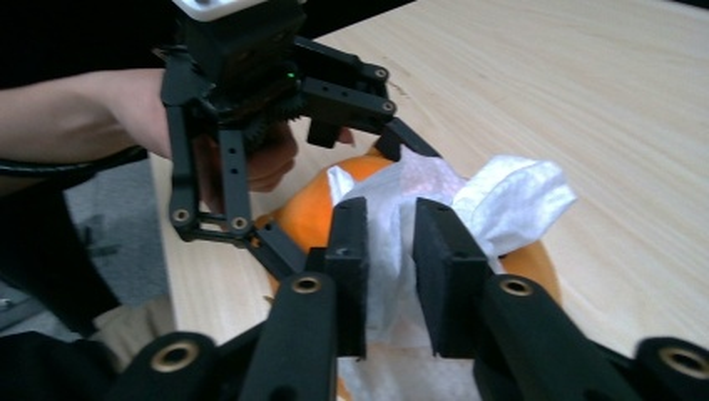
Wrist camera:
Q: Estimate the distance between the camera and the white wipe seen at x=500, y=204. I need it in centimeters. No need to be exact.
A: 11
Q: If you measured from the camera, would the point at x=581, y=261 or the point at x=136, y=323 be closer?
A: point at x=581, y=261
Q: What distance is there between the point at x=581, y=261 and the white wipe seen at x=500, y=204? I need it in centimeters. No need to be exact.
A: 15
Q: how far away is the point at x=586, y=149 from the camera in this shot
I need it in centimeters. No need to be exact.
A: 29
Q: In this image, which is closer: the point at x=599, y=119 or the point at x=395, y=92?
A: point at x=599, y=119
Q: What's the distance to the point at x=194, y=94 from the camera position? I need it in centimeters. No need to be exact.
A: 16
